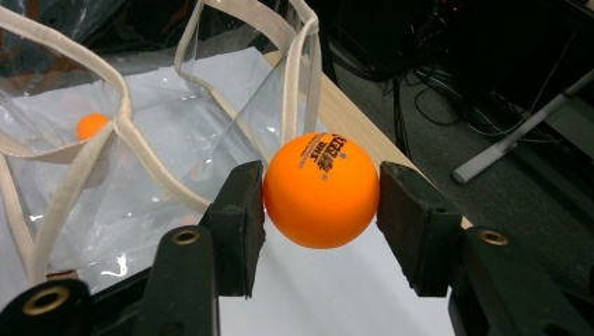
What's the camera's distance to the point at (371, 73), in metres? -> The depth is 1.577 metres.
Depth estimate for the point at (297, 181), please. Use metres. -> The point at (297, 181) sits about 0.087 metres away.
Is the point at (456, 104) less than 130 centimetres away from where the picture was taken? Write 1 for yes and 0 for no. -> 0
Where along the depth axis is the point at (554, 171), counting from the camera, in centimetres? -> Roughly 147.6 centimetres from the viewpoint.
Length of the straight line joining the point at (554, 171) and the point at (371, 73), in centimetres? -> Approximately 101.0 centimetres.
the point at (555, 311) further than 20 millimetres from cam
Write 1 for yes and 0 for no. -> 1
